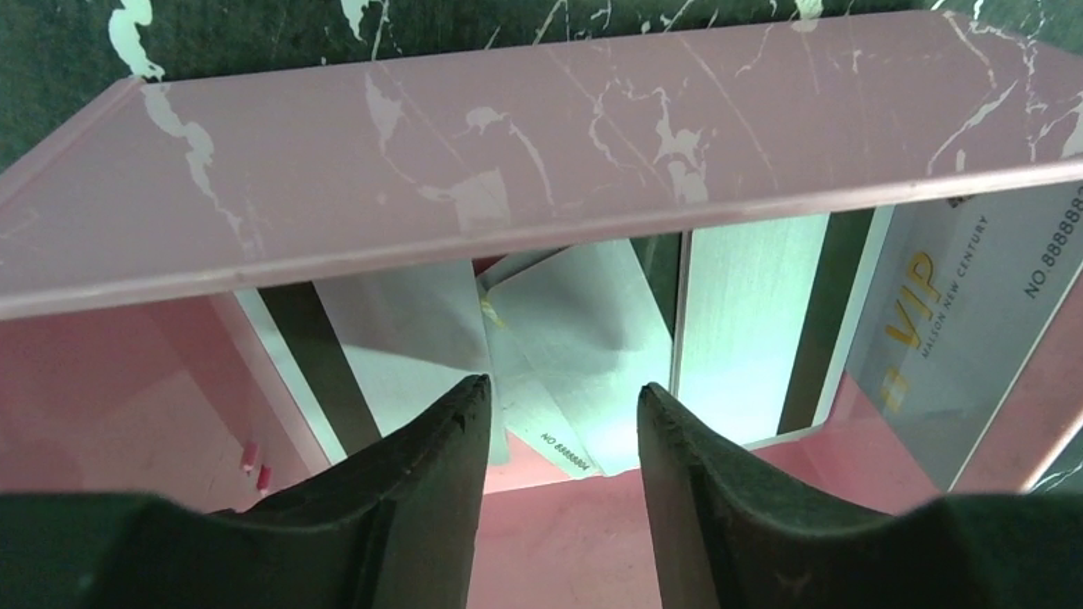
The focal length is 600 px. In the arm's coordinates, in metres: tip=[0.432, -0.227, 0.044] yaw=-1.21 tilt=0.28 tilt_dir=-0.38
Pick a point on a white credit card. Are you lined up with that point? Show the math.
White credit card: at (986, 253)
Going straight down, the gripper lands at: (550, 353)
Error right in the picture ≈ 0.087 m
Error up in the picture ≈ 0.041 m
Picture right, in the arm's axes = (cos(yaw), sin(yaw)) = (cos(-1.21), sin(-1.21)) = (0.353, -0.936)
Picture up, in the arm's axes = (-sin(yaw), cos(yaw)) = (0.936, 0.353)
Move = error right × picture right + error up × picture up = 0.087 × (0.353, -0.936) + 0.041 × (0.936, 0.353) = (0.069, -0.067) m
New position = tip + move = (0.432, -0.227) + (0.069, -0.067) = (0.501, -0.294) m
Distance to move = √(0.069² + (-0.067)²) = 0.096 m
Lined up (within 0.02 m)? 0.096 ≥ 0.02, so no
